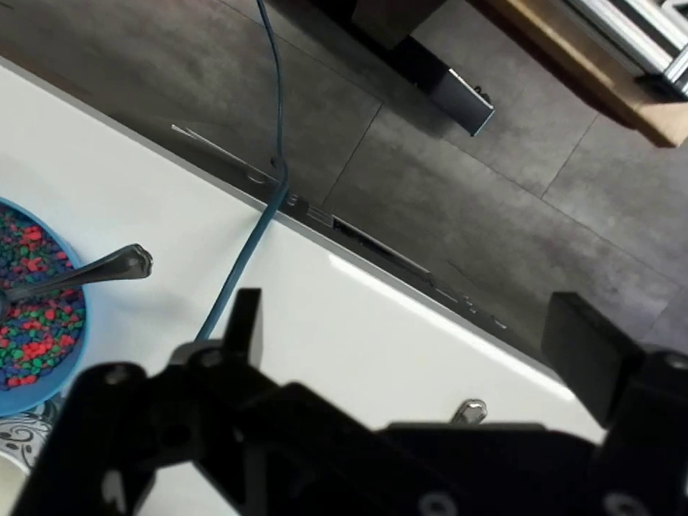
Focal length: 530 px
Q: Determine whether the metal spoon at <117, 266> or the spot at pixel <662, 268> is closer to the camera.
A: The metal spoon at <117, 266>.
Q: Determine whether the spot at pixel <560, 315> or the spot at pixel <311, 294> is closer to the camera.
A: The spot at pixel <560, 315>.
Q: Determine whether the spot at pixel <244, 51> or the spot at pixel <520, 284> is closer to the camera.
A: The spot at pixel <244, 51>.
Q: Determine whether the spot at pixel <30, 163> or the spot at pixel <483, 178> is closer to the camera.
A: The spot at pixel <30, 163>.
